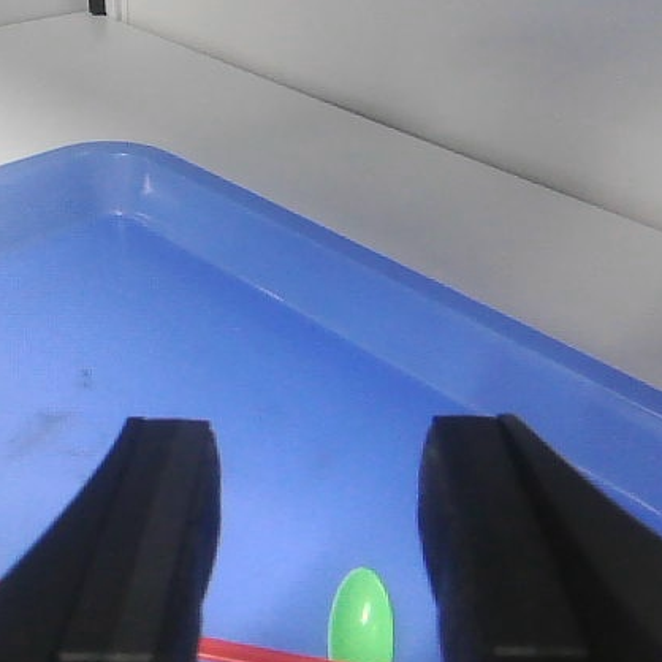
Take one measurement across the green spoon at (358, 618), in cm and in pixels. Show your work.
Actual span ~ 1.6 cm
Endpoints: (330, 618), (391, 618)
Span in pixels = 391 - 330 = 61 px
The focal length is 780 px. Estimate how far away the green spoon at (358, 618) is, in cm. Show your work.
Distance from the camera = focal length * actual span / span in pixels = 780 * 1.6 / 61 = 20.5 cm
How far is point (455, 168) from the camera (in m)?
0.46
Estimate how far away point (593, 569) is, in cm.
8.0
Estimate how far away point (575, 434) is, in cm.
26.7
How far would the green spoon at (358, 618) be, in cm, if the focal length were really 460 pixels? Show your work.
Distance from the camera = focal length * actual span / span in pixels = 460 * 1.6 / 61 = 12.1 cm
